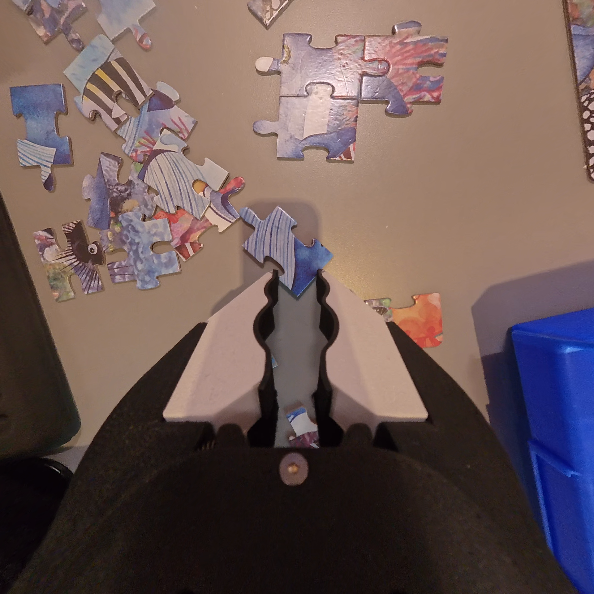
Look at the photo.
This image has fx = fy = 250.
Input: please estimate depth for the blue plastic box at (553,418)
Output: 4.6 in
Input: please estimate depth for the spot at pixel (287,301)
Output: 6.3 in
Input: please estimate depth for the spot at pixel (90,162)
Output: 6.2 in
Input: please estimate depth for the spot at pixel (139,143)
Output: 6.1 in
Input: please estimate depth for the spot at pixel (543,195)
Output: 5.8 in
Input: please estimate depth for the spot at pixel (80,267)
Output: 6.4 in
